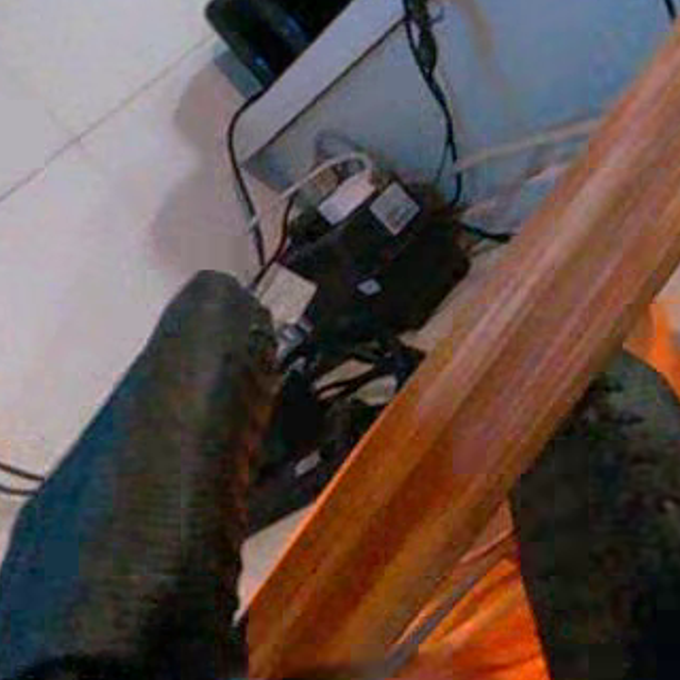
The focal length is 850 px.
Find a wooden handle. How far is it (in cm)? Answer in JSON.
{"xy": [460, 434], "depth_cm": 7.8}
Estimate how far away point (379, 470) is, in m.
0.081
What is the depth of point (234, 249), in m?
0.887
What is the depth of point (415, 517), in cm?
7.9
